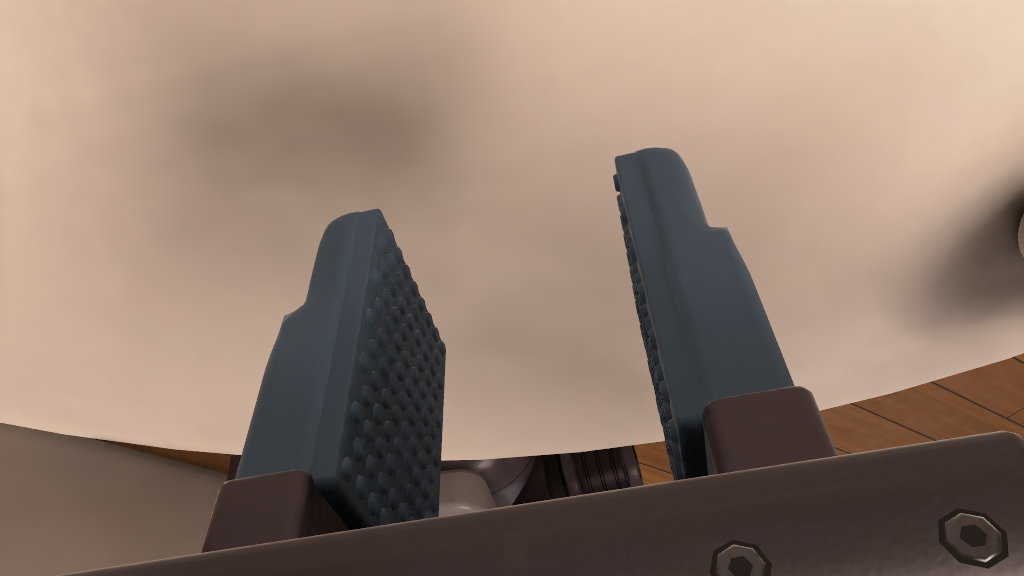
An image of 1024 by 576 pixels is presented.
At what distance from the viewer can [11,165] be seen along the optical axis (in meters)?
0.25

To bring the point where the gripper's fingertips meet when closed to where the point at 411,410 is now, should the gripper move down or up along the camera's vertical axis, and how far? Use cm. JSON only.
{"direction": "down", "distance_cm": 2.4}

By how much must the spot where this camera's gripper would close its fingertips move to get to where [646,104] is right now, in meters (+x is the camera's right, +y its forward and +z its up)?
(0.043, 0.109, 0.056)

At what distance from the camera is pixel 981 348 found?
1.091ft

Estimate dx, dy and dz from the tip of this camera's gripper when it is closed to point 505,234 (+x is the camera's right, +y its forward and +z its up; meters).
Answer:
(-0.004, 0.146, 0.016)

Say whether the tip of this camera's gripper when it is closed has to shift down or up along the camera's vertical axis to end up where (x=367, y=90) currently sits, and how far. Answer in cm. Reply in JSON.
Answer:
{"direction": "up", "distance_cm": 5.9}

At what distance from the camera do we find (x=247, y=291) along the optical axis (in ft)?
0.96

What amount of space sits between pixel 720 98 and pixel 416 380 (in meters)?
0.17

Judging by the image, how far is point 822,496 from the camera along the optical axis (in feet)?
0.20

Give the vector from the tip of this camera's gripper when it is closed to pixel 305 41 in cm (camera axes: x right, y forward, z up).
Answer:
(-6.4, 9.0, 7.1)

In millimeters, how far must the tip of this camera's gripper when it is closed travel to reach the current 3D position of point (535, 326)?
183

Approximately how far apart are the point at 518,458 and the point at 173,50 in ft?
2.06

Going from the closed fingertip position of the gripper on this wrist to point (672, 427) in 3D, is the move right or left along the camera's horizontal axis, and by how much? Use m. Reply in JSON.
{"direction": "right", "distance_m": 0.017}

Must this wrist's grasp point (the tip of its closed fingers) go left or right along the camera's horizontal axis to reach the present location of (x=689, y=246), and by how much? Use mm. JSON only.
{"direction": "right", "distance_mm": 22}

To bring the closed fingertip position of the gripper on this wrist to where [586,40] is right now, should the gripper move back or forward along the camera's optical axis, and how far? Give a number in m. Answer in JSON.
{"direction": "forward", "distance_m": 0.093}

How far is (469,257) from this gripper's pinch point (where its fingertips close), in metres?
0.15

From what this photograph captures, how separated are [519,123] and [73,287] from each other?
191mm

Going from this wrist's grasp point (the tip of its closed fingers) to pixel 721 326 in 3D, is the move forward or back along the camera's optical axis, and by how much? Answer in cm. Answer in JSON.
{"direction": "back", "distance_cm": 4.6}

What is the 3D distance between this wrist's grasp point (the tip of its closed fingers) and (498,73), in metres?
0.12

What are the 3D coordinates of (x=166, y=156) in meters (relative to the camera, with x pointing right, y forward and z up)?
(-0.118, 0.248, 0.045)
